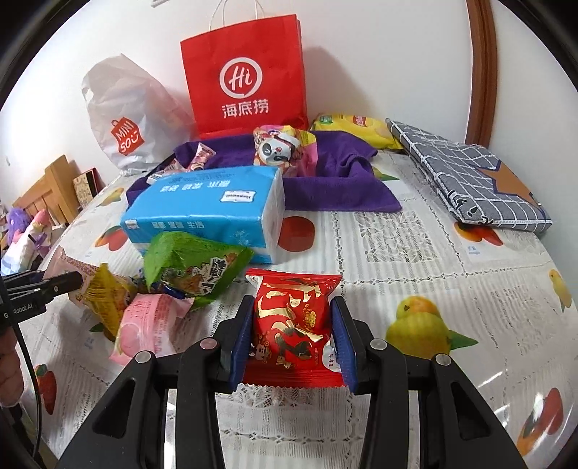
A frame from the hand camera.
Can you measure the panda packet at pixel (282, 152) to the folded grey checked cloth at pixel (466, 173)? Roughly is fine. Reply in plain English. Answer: The distance from the panda packet at pixel (282, 152) to the folded grey checked cloth at pixel (466, 173) is 0.31 metres.
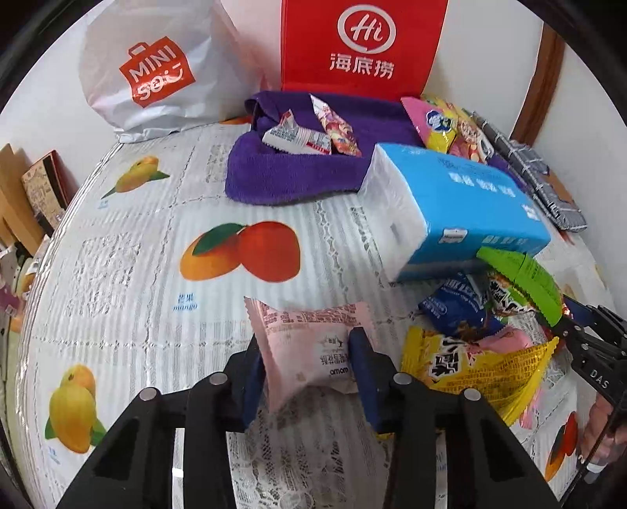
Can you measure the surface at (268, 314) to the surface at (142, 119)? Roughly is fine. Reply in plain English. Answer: The distance from the surface at (268, 314) to the surface at (142, 119) is 0.33 metres.
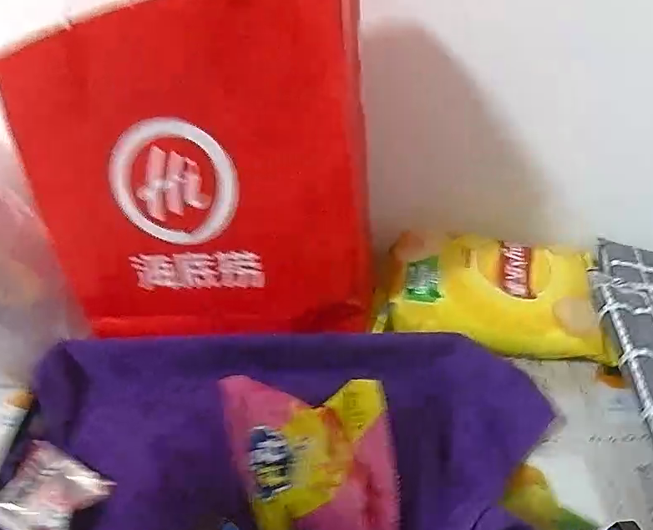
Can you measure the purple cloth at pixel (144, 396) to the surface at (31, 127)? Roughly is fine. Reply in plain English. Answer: The distance from the purple cloth at pixel (144, 396) to the surface at (31, 127) is 0.21 metres.
